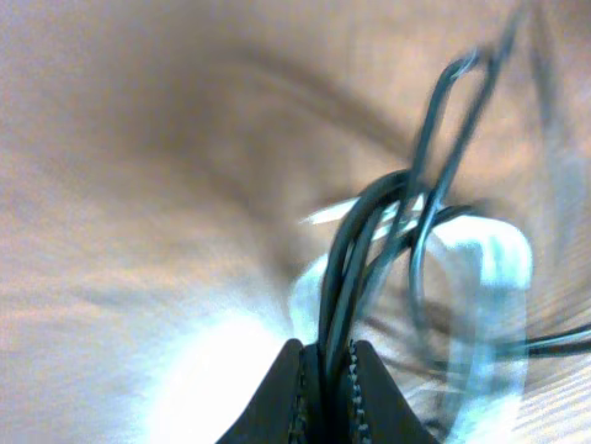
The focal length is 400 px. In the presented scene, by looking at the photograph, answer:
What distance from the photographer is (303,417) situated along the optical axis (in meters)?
0.08

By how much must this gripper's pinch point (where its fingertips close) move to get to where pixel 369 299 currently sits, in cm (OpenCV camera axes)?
(3.2, 0.6, 11.1)

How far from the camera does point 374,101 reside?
21.2 cm

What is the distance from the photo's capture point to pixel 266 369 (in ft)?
0.65

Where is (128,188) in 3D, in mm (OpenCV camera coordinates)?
(-77, -16, 192)

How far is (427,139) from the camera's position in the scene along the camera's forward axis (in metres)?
0.22

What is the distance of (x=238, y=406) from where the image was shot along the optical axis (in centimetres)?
19.6

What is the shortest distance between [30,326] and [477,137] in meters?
0.24

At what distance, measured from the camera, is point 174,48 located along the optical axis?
0.20 meters

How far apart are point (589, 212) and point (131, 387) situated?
272mm

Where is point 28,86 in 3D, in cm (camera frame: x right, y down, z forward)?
(-11.8, -6.0, 18.8)

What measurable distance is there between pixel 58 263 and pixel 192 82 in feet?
0.34

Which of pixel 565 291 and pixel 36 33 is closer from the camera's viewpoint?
pixel 36 33

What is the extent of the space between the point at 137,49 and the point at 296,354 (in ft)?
0.57

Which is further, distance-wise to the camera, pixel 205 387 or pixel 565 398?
pixel 565 398

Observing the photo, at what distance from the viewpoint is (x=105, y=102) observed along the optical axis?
0.631ft

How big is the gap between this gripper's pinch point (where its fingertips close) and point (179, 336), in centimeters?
11.7

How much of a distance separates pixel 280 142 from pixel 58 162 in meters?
0.10

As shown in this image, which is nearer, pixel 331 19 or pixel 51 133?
pixel 51 133

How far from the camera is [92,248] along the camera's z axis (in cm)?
18.9

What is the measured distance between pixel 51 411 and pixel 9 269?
6.5cm

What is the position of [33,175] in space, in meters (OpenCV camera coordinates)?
(-0.115, -0.020, 0.187)

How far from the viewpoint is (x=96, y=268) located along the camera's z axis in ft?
0.62

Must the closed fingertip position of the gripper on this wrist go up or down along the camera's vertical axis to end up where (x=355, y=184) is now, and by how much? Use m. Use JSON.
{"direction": "up", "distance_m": 0.053}

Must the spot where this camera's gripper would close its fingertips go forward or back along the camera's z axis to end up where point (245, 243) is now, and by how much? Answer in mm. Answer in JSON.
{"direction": "forward", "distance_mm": 104}
